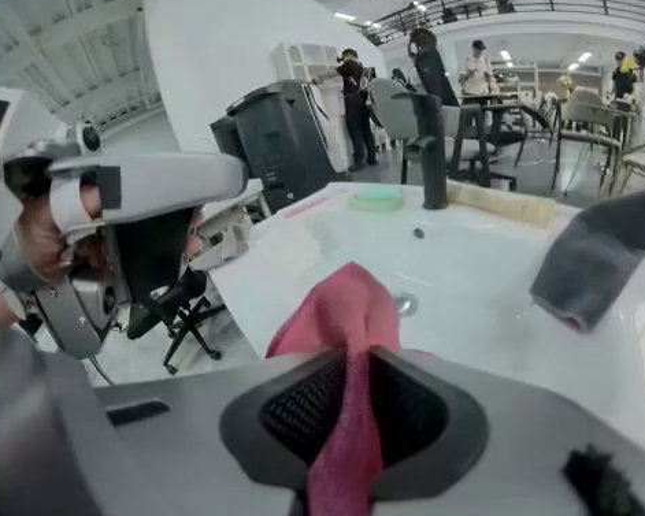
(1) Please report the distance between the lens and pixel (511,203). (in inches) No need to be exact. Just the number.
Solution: 8
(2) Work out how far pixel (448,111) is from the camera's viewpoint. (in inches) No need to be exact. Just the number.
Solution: 22
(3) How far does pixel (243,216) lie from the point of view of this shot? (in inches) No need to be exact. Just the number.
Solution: 44
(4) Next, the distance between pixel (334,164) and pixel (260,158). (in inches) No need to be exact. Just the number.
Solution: 23
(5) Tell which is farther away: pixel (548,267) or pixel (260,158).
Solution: pixel (260,158)
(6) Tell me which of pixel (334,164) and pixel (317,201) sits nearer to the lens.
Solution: pixel (317,201)
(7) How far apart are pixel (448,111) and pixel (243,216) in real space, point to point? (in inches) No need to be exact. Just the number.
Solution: 43
